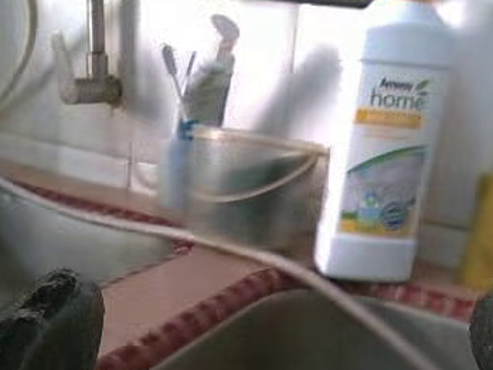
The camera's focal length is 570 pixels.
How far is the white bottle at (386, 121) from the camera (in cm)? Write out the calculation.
True span ≈ 6.5 cm
Edges: (346, 113), (435, 131)
Apparent span = √((435 − 346)² + (131 − 113)²) = 91 px
Depth = focal length × true span / apparent span = 570 × 6.5 / 91 = 40.7 cm
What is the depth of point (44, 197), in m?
0.619
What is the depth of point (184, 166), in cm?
53.9
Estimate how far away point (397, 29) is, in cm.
38.2
